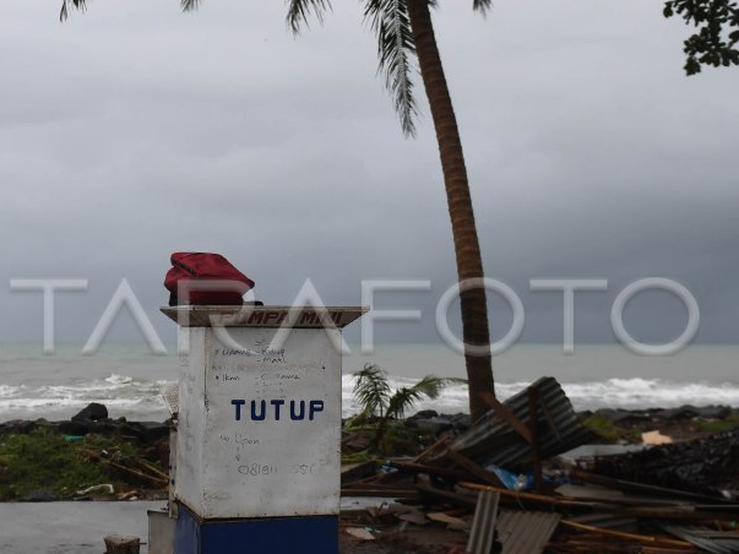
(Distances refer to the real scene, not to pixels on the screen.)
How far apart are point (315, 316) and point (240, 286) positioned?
15.1 inches

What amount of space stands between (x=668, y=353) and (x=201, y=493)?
7071cm

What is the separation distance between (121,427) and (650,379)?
43689mm

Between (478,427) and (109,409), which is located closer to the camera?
(478,427)

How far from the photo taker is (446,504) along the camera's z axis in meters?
7.91

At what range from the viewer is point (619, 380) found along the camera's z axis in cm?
5042

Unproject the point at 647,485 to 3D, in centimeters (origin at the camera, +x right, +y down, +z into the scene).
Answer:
(235, 180, 753)

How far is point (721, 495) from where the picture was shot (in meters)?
7.35

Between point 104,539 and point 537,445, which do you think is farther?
point 537,445

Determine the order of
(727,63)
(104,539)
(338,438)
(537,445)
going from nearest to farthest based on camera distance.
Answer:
(338,438), (104,539), (537,445), (727,63)

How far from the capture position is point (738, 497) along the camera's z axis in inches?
290

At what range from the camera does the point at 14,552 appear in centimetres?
592

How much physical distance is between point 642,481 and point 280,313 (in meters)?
5.05

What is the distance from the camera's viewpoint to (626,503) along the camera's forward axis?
715 centimetres

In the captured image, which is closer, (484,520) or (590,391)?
(484,520)

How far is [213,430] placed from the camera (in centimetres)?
375

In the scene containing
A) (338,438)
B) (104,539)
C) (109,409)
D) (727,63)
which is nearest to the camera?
(338,438)

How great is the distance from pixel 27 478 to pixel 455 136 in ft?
23.0

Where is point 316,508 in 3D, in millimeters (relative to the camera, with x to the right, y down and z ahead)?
(-251, 1086, 3918)

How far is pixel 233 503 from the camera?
374cm

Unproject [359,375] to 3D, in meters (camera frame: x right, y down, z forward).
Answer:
(-0.19, 1.66, 14.11)

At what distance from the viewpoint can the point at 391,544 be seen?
7008mm

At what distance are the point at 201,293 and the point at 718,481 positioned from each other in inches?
238
